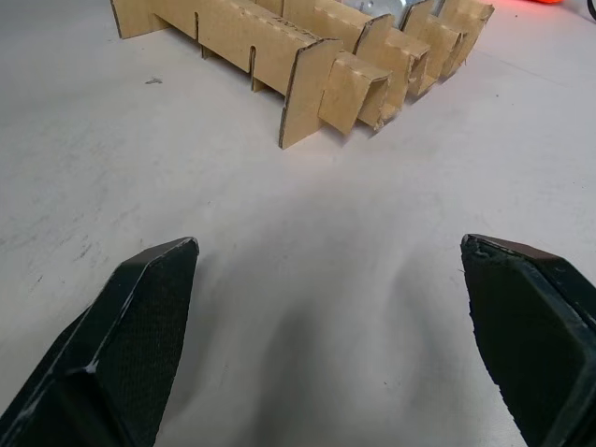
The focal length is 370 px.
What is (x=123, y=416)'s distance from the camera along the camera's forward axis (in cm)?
6.1

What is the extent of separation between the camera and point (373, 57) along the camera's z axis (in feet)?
0.621

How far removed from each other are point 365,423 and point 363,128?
144 mm

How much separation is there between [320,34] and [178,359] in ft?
0.600

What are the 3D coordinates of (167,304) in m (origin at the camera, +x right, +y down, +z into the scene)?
(-0.028, 0.018, 0.080)

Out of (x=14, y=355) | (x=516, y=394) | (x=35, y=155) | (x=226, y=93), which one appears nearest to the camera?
(x=516, y=394)

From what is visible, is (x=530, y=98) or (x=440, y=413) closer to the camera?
(x=440, y=413)

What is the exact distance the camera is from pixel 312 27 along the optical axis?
7.93 inches

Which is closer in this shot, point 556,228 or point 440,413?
point 440,413

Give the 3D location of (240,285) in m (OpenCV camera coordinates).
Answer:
(-0.019, 0.021, 0.126)

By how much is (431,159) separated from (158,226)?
5.33 inches

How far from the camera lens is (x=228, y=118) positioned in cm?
18.8

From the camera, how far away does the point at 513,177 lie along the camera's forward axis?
0.189 m

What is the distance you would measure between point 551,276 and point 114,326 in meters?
0.078

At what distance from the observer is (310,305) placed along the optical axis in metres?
0.125

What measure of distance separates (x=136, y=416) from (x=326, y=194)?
0.382 feet

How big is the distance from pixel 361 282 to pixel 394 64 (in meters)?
0.124

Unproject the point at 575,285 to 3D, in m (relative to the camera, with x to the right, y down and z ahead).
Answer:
(0.049, 0.011, 0.066)

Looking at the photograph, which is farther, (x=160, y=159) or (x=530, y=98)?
(x=530, y=98)

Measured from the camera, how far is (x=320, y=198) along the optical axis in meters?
0.160

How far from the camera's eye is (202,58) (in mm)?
222

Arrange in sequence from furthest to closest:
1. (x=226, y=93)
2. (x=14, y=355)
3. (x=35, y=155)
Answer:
(x=226, y=93), (x=35, y=155), (x=14, y=355)

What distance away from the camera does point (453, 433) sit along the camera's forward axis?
104 millimetres
